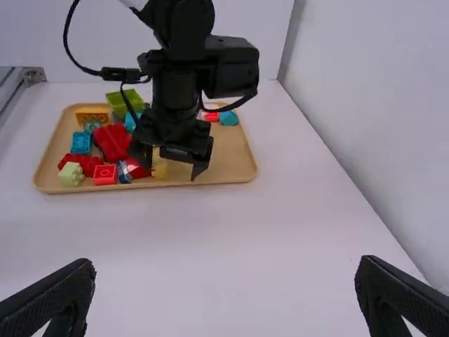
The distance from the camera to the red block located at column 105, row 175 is 17.4 in.
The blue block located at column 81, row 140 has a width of 1.4 in.
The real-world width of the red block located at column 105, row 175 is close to 1.5 in.
